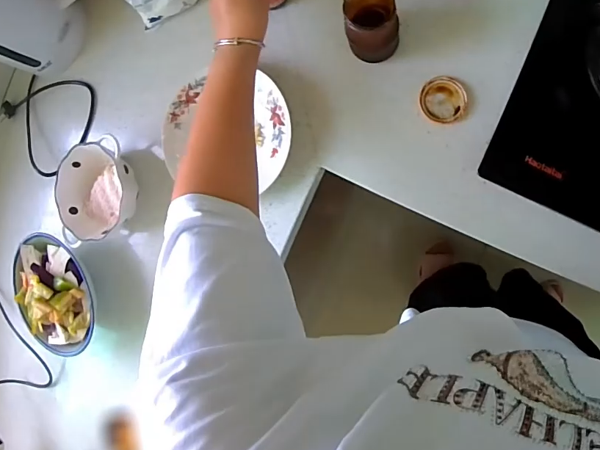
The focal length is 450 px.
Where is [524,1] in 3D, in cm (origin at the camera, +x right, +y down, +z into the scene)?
(27.9, -28.4, 47.2)

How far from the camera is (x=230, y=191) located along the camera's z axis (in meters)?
0.377

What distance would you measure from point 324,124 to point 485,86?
204mm

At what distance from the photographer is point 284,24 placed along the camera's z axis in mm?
550

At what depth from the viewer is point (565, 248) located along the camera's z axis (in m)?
0.488

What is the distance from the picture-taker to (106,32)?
613 mm

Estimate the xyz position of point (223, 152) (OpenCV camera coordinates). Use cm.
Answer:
(-6.8, -6.0, 38.7)

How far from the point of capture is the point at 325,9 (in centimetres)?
53.4

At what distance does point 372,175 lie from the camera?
21.25 inches

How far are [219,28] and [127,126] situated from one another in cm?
24.9

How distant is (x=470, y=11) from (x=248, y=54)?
0.948 ft

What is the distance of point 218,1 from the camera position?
0.421 metres

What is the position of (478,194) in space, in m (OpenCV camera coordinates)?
(0.211, -0.034, 0.508)

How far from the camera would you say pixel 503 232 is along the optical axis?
504mm

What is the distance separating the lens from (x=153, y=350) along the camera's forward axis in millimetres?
267
